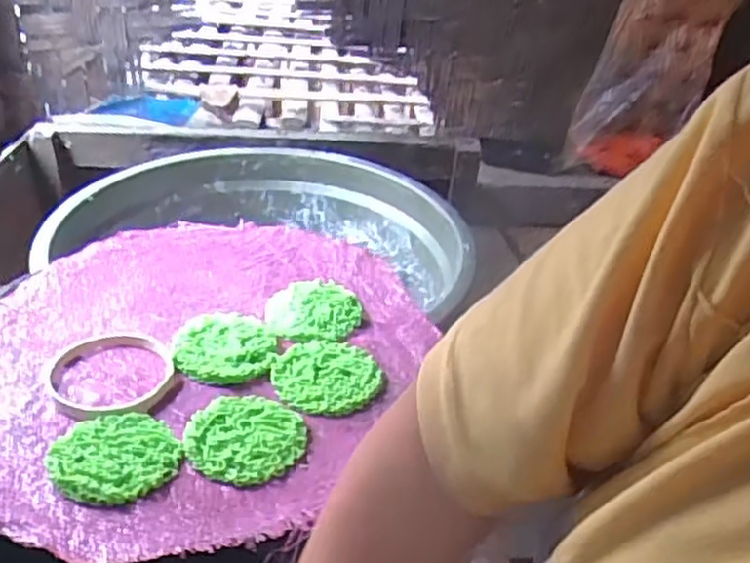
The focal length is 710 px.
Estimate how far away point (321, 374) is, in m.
0.51
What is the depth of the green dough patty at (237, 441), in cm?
46.5
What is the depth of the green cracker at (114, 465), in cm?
44.1
